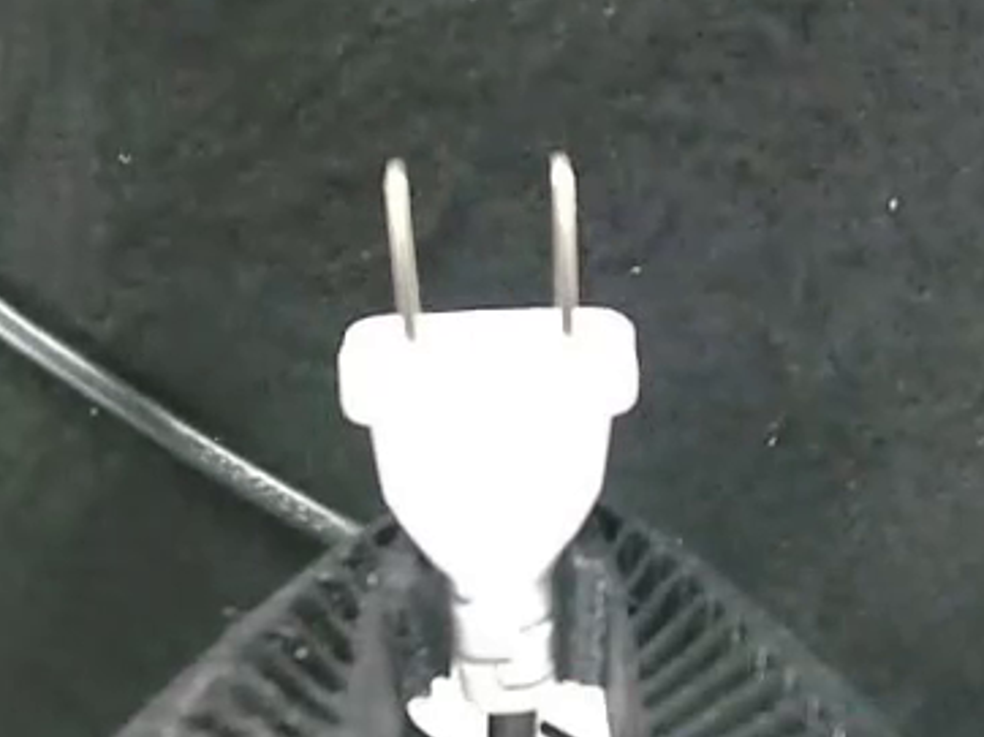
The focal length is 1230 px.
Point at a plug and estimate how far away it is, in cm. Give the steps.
Pixel: (487, 409)
Opposite edges: (371, 433), (610, 433)
Apparent span = 610 − 371 = 239 px
Real span ≈ 2.2 cm
Distance from the camera = focal length × real span ÷ apparent span = 1230 × 2.2 ÷ 239 = 11.3 cm
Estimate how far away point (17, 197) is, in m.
0.16
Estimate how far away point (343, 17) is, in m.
0.17
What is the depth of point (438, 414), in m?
0.11
